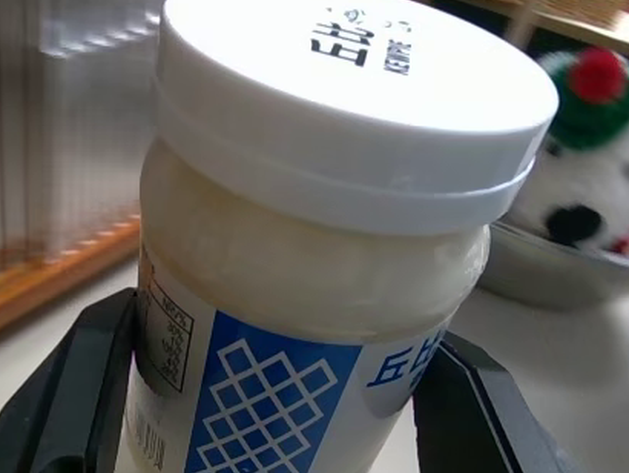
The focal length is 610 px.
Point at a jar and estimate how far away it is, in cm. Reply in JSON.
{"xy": [316, 258], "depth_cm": 7.3}
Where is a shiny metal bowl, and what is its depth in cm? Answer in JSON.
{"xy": [606, 255], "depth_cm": 22.8}
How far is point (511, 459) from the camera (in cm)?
7.6
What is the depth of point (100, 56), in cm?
16.2
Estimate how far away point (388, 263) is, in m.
0.07
